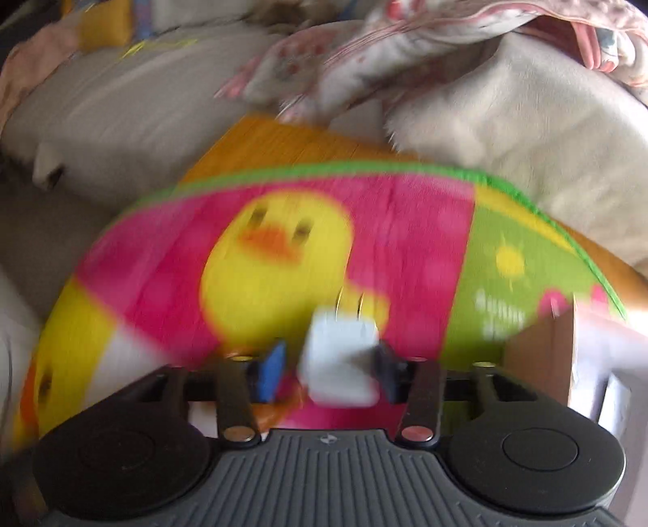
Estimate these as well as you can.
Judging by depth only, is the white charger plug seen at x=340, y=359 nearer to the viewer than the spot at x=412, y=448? no
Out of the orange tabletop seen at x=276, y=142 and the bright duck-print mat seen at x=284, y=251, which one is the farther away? orange tabletop
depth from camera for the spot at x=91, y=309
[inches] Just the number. 6.7
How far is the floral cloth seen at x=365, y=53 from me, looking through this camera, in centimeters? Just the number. 22.1
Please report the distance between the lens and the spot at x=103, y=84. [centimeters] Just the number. 50.5
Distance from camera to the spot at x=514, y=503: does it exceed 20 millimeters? yes
